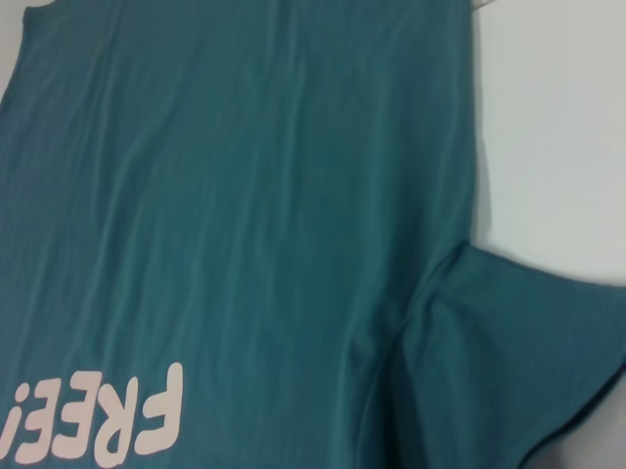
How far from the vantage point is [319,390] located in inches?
10.57

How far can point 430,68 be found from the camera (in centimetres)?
32.0

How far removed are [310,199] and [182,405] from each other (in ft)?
0.44

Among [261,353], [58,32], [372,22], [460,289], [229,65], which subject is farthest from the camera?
[58,32]

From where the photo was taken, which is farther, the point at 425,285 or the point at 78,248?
the point at 78,248

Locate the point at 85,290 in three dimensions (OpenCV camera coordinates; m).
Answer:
(-0.165, 0.038, 0.422)

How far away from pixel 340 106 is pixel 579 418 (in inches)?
8.36

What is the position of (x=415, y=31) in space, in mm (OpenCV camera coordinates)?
(55, -117, 338)

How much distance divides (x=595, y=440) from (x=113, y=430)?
0.26 metres

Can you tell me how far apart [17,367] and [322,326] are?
26.6 cm

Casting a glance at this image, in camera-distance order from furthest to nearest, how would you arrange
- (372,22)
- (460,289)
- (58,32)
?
(58,32) → (372,22) → (460,289)

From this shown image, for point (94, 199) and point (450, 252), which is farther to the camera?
point (94, 199)

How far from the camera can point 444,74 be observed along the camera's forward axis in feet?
1.03

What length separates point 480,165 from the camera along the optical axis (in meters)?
0.28

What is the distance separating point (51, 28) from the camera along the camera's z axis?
0.65 meters

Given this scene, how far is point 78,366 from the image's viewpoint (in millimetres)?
391

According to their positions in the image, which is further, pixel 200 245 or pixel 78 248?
pixel 78 248

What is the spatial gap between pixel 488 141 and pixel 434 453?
143 millimetres

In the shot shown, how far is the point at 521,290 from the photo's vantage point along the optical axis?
0.798ft

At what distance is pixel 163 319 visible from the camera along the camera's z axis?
362 millimetres

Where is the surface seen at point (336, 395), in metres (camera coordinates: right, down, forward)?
(0.008, 0.070, 0.262)

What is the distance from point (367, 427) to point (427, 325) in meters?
0.05

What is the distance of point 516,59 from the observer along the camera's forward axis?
0.29m
